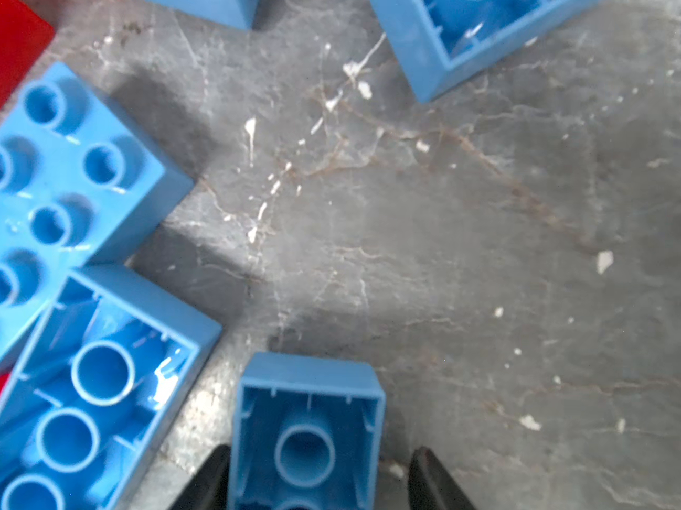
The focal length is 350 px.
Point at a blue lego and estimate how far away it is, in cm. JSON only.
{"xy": [120, 345], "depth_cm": 7.9}
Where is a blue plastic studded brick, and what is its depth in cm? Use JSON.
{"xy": [60, 194], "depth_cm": 7.9}
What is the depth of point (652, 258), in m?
0.10
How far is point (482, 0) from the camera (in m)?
0.07
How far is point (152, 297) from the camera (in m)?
0.08
